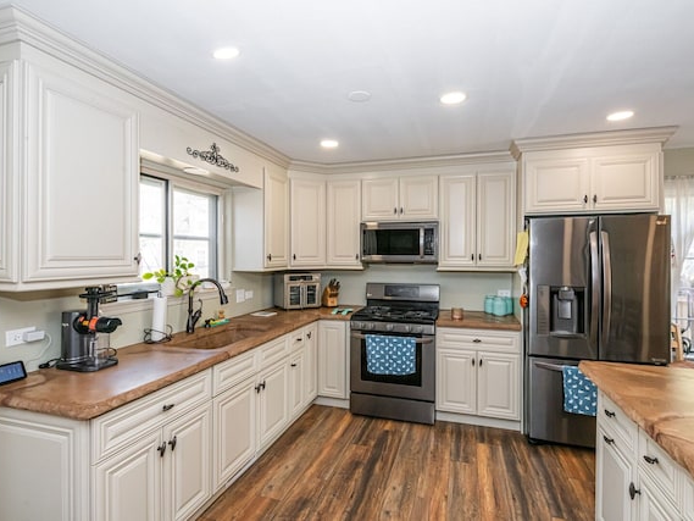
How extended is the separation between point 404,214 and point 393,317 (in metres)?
1.03

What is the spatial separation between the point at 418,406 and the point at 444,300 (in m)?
1.12

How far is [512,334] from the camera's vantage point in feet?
10.1

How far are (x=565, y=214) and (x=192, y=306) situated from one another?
296cm

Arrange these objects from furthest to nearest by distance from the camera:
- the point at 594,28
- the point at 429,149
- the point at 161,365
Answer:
the point at 429,149 → the point at 161,365 → the point at 594,28

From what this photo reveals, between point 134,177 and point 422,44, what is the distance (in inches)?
62.4

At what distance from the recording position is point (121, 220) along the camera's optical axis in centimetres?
197

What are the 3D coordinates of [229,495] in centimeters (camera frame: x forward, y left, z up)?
(228, 70, -140)

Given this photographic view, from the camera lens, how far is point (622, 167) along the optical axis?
2.86 metres

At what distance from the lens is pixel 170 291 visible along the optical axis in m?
2.69

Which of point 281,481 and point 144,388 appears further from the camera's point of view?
point 281,481

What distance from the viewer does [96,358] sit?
76.5 inches

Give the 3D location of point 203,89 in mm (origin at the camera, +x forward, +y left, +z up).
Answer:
(2149, 806, 958)

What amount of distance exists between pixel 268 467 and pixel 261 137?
2.43m

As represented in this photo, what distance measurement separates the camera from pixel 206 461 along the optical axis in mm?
2098

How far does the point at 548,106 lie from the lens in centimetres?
237

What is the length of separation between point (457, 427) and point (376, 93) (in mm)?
2708

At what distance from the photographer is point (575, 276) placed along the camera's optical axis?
2.79 meters

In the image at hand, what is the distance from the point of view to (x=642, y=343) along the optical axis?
105 inches

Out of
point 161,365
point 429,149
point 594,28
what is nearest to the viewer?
point 594,28

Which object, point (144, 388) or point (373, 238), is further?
point (373, 238)

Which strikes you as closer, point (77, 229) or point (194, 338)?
point (77, 229)

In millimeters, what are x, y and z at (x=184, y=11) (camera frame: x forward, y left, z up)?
(1474, 623, 957)
